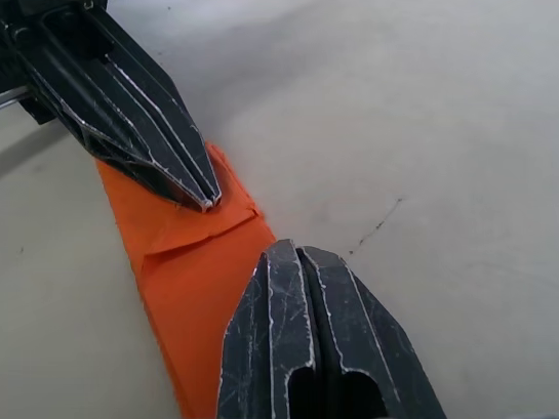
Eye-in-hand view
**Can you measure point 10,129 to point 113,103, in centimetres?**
Around 7.0 centimetres.

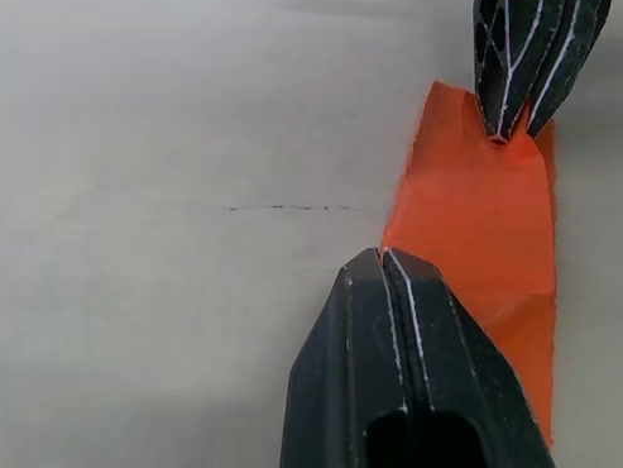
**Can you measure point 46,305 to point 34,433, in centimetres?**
Around 2.8 centimetres.

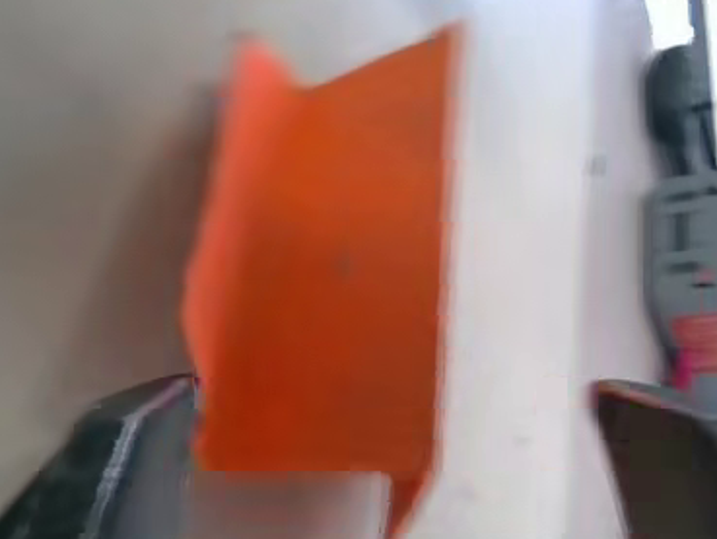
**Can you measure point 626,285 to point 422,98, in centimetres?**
Around 33.5 centimetres.

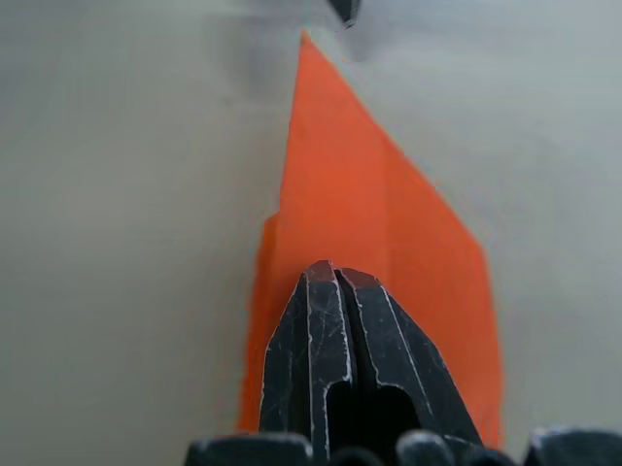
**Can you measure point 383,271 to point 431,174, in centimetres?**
Around 5.8 centimetres.

